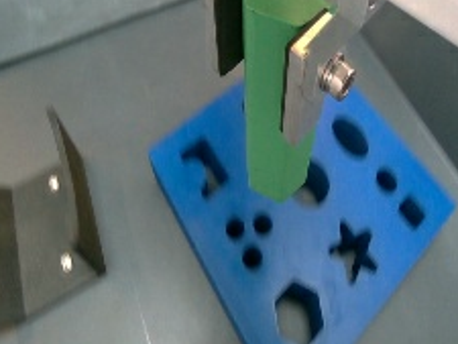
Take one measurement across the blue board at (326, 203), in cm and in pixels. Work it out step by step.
Real size ~ 23.0 cm
Opposite edges: (215, 286), (404, 146)
Size in pixels = sqrt((404 - 215)**2 + (286 - 146)**2) = 235 px
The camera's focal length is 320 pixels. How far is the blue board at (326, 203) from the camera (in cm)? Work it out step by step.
Depth = focal length * real size / size in pixels = 320 * 23.0 / 235 = 31.3 cm
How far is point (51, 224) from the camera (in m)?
0.34
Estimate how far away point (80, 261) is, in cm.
32.8
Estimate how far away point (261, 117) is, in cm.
15.1
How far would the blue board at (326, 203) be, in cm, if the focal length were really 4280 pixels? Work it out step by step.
Depth = focal length * real size / size in pixels = 4280 * 23.0 / 235 = 418.9 cm
